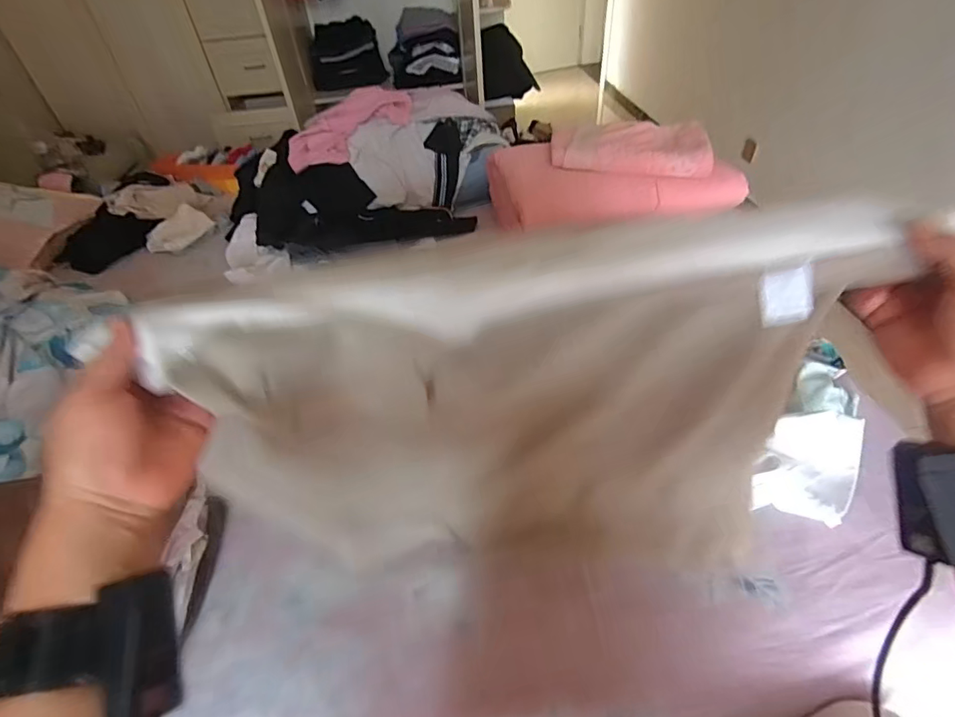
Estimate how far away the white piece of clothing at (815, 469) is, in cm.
70.8
